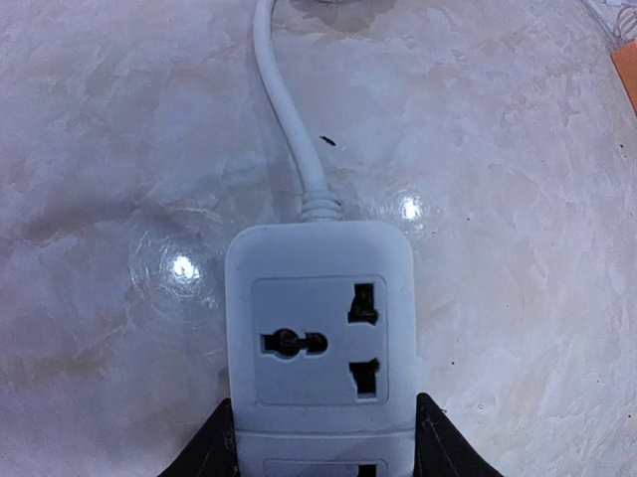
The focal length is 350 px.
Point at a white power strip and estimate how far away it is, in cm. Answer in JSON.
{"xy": [321, 317], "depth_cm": 8.6}
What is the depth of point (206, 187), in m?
0.120
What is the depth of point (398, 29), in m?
0.148
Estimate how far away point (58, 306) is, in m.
0.102
